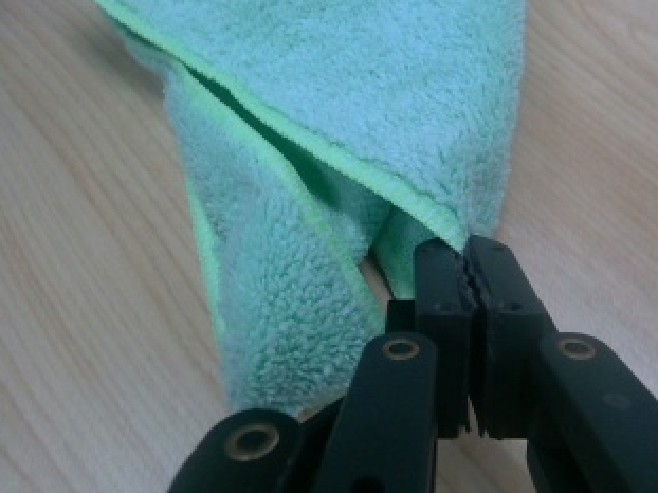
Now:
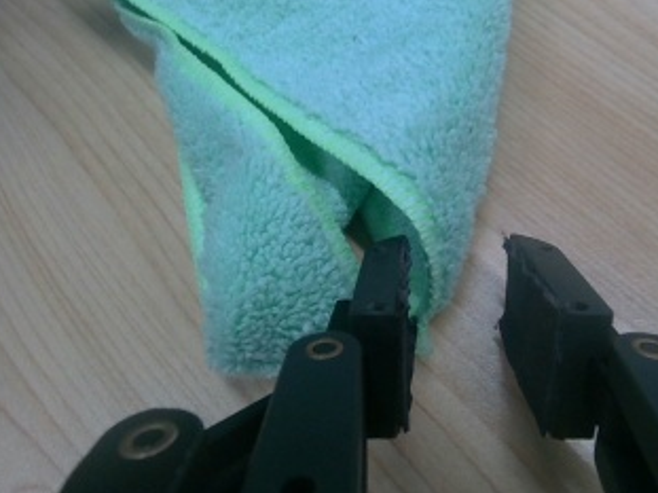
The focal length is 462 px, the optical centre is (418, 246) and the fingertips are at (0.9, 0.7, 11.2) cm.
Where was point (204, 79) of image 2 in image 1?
[217, 113]
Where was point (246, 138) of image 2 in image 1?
[263, 178]
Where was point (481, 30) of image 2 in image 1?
[501, 65]
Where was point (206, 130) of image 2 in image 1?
[220, 165]
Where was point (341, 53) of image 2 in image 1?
[359, 87]
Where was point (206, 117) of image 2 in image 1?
[220, 152]
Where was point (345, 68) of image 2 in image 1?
[366, 101]
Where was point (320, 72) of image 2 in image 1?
[339, 103]
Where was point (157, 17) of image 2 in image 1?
[161, 46]
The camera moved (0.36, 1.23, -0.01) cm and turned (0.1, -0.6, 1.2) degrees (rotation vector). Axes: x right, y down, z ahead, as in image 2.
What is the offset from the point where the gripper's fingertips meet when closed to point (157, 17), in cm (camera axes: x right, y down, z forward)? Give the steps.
In image 1: (161, 46)
Lens distortion: small
Corrected for the turn = (161, 46) rotated by (-0.1, 0.6, -1.2) degrees = (163, 53)
Shift in y = 53 - 17 = 36 px
Pixels from centre = 53 - 246 = -193 px
Depth = (focal length * move down - pixels from centre * move ahead) / shift = (462 * 1.23 - (-193) * (-0.01)) / 36 = (568.26 - 1.93) / 36 = 566.33 / 36 = 15.7 cm
Right of the camera ~ -9.0 cm
Down from the camera ~ -7.9 cm
From the fingertips = (right, down, depth) - fingertips = (-9.0, -7.9, 15.7) - (0.9, 0.7, 11.2) = (-9.9, -8.6, 4.5) cm
Between the fingers? no
